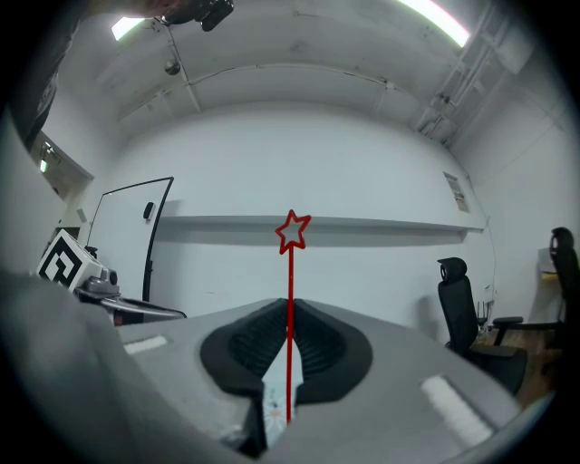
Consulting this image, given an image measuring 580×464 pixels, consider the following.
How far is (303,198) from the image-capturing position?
2.858ft

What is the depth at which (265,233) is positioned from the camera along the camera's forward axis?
949 millimetres

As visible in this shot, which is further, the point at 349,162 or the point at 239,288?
the point at 349,162

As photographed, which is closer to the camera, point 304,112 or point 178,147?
point 178,147

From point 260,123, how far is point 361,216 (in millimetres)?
1260

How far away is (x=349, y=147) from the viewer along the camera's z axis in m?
1.07

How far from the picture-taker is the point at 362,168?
3.260ft

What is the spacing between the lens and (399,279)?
0.88 m

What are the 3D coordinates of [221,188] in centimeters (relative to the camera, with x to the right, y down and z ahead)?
(-48.7, -30.0, 88.0)

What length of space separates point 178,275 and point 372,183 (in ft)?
5.36

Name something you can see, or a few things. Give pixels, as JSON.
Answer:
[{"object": "star stick", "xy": [292, 233]}]

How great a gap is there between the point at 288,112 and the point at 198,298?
75.11 inches

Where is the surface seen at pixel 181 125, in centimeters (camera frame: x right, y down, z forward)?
(-136.6, -131.8, 118.1)

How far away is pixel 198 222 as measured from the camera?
91.1 cm

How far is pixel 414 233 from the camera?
1.00 m

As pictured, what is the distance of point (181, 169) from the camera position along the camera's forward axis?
3.084ft

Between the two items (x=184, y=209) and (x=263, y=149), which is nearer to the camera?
(x=184, y=209)

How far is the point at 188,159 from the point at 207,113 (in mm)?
881
